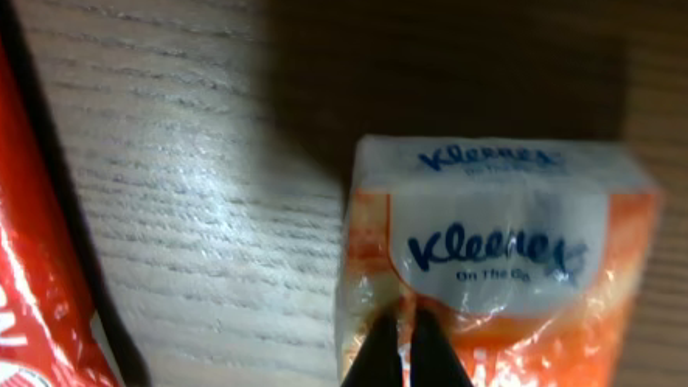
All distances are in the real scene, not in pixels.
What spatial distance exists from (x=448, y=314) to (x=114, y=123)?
0.233ft

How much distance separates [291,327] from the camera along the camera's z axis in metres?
0.12

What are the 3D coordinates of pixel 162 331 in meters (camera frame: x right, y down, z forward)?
(-0.041, 0.031, 0.121)

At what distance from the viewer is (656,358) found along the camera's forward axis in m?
0.12

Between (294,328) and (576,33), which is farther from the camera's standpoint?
(294,328)

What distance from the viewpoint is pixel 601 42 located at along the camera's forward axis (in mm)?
90

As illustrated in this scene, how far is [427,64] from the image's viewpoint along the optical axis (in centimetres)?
9.3

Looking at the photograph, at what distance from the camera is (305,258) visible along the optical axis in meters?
0.11

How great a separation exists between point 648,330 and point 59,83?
0.464ft

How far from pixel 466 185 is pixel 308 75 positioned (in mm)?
36

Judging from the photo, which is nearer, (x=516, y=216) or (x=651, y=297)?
(x=516, y=216)

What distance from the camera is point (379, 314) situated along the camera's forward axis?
9.1 cm

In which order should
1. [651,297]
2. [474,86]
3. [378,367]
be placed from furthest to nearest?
[651,297] → [474,86] → [378,367]

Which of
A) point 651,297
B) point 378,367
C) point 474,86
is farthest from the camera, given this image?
point 651,297

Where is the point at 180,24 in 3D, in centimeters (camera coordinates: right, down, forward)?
(-2.8, -3.0, 9.1)

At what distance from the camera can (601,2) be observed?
8.7 cm

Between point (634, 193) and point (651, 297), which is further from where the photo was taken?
point (651, 297)

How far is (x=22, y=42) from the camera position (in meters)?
0.09

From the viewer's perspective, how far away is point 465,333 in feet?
0.29

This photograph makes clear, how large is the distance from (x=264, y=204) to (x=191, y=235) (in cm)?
1.7

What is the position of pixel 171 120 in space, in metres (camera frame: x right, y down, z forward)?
(-0.032, -0.014, 0.098)

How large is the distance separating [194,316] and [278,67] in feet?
0.20

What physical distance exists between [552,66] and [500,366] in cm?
5.7
